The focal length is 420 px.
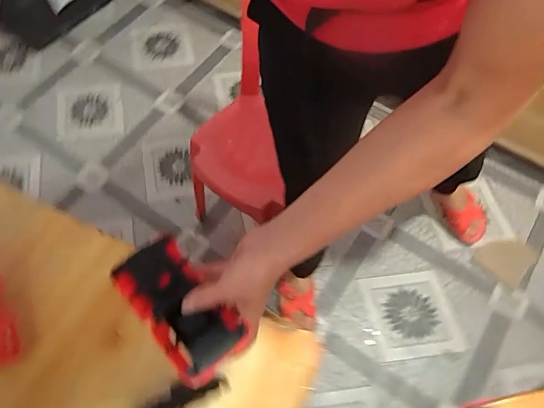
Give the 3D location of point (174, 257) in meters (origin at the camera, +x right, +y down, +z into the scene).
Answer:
(-0.109, 0.060, 0.472)

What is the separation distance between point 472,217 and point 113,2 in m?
1.481

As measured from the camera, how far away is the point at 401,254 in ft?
3.915

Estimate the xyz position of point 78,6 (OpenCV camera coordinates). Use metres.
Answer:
(-0.709, -0.722, 1.545)

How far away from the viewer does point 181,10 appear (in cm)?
161.8

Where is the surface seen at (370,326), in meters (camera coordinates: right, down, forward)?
(0.259, 0.322, 1.109)

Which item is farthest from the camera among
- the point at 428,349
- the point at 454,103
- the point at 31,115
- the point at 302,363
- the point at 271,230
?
the point at 31,115

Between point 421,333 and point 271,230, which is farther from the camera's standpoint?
point 421,333

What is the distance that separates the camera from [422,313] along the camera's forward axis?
1122mm

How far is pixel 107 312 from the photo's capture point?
1.955ft

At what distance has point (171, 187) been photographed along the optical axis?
129.3 centimetres

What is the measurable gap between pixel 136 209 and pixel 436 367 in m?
0.925

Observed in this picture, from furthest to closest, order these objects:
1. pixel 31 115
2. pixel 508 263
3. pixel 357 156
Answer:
1. pixel 31 115
2. pixel 508 263
3. pixel 357 156

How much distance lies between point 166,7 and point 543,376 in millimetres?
1717

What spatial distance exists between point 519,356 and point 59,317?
3.535ft

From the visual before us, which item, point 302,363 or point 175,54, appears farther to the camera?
point 175,54

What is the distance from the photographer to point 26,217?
654mm

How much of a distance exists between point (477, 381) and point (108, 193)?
112.7 centimetres

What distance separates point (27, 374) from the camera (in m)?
0.551

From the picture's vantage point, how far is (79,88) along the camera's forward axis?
1469mm

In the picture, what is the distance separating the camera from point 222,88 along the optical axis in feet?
4.849

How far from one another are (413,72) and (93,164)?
106.4 cm

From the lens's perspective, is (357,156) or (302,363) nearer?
(357,156)
